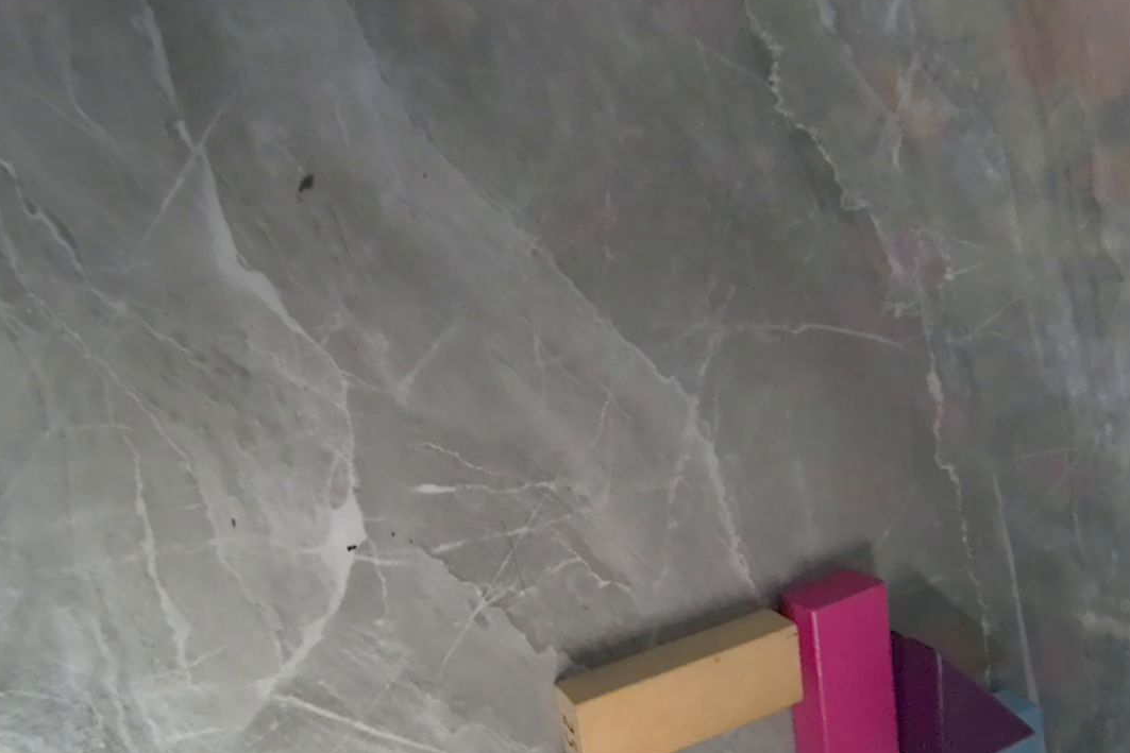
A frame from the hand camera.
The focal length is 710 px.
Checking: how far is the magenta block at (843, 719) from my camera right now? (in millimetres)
About 226 millimetres from the camera.

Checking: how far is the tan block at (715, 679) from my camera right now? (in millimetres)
About 210 millimetres from the camera.

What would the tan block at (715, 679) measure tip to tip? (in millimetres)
Maybe 77 millimetres.

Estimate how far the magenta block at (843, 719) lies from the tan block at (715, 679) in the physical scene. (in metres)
0.052 metres or so.

